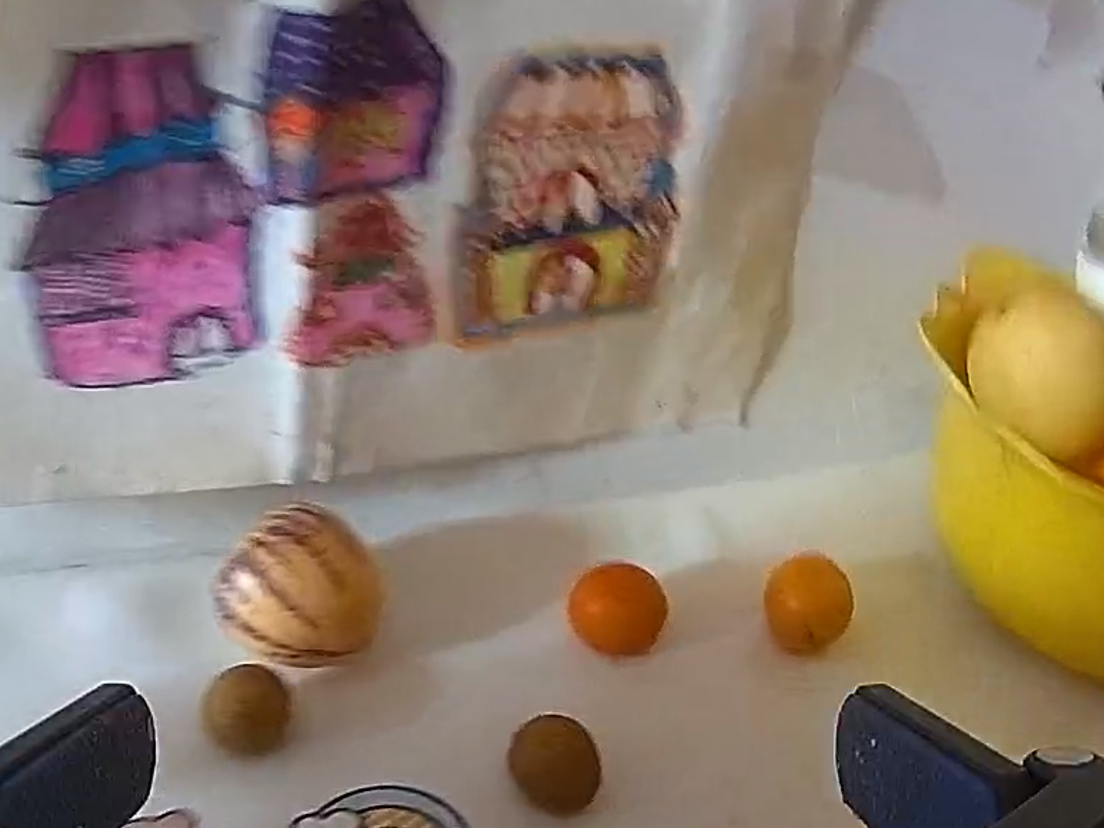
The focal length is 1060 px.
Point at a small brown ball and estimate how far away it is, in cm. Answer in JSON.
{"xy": [549, 757], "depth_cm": 29.5}
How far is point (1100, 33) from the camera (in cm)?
37.9
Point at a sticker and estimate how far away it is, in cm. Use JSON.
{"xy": [572, 220], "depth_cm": 35.1}
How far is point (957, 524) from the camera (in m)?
0.377
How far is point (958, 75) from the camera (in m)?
0.376
